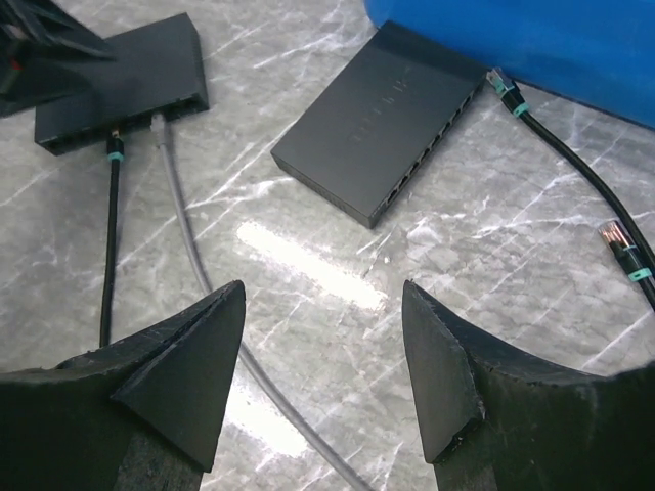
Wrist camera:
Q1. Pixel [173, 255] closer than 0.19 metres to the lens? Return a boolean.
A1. False

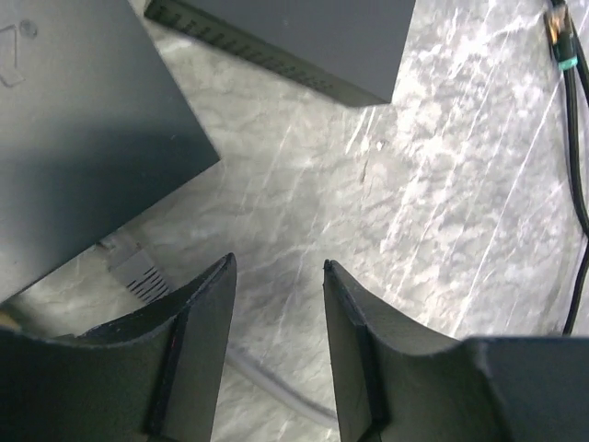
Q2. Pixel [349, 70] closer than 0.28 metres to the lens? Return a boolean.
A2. True

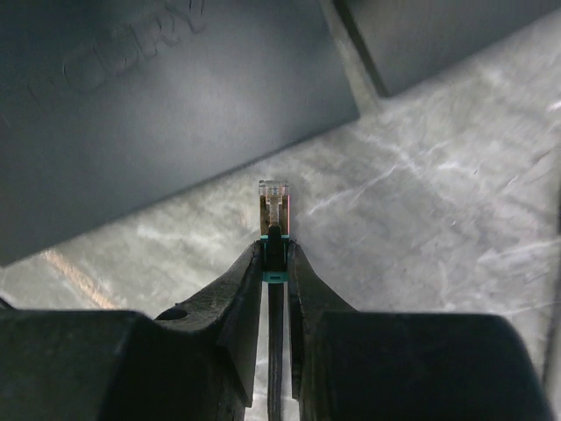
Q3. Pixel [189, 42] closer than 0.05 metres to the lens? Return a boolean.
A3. False

